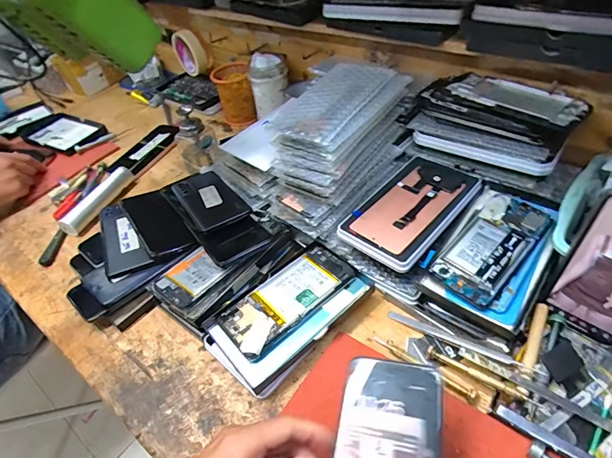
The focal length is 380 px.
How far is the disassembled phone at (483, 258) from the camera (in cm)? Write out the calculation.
Edges: (526, 202), (455, 294)
Actual span across the line of sight ≈ 13.3 cm
Span in the image = √((526 − 455)² + (294 − 202)²) = 116 px
Depth = focal length × actual span / span in the image = 380 × 13.3 / 116 = 43.6 cm
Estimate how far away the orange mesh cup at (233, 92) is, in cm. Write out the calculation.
Edges: (227, 63), (239, 130)
Actual span across the line of sight ≈ 14.2 cm
Span in the image = √((239 − 227)² + (130 − 63)²) = 68 px
Depth = focal length × actual span / span in the image = 380 × 14.2 / 68 = 79.4 cm
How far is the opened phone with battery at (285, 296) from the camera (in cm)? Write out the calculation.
Edges: (233, 343), (339, 258)
Actual span across the line of sight ≈ 16.1 cm
Span in the image = √((339 − 233)² + (343 − 258)²) = 136 px
Depth = focal length × actual span / span in the image = 380 × 16.1 / 136 = 45.0 cm
